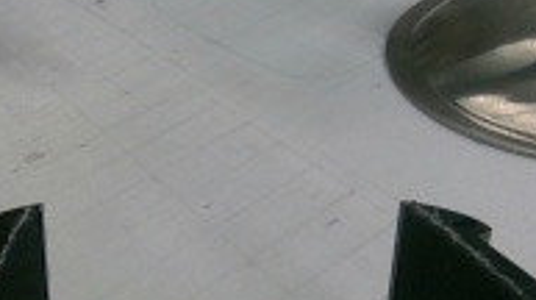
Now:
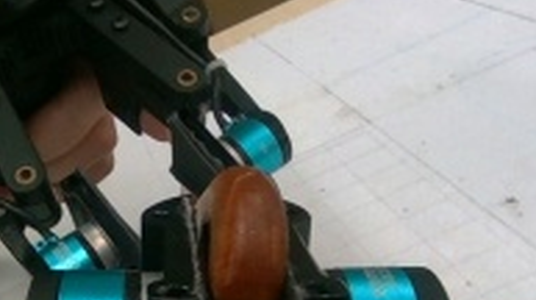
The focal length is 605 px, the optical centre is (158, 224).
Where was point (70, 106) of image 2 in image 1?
out of view
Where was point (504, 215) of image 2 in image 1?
[93, 9]
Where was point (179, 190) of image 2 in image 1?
out of view
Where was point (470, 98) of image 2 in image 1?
out of view
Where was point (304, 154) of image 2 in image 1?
out of view
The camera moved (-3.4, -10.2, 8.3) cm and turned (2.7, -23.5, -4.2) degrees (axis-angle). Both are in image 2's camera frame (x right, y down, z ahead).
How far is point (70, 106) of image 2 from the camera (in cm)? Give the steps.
Match in image 1: out of view, so can't triangulate
Depth ≈ 20.4 cm
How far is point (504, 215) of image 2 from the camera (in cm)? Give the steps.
Match in image 1: (93, 9)
Lens distortion: small
Without the rotation = (93, 9) rotated by (-2.7, 23.5, 4.2) degrees = (362, 37)
Shift in y = 37 − 215 = -178 px
Pixels from centre = 37 − 224 = -187 px
Depth = (focal length × move down − pixels from centre × move ahead) ÷ shift = (605 × (-10.2) − (-187) × 8.3) ÷ (-178) = (-6171 − (-1552.1)) ÷ (-178) = -4618.9 ÷ (-178) = 25.9 cm
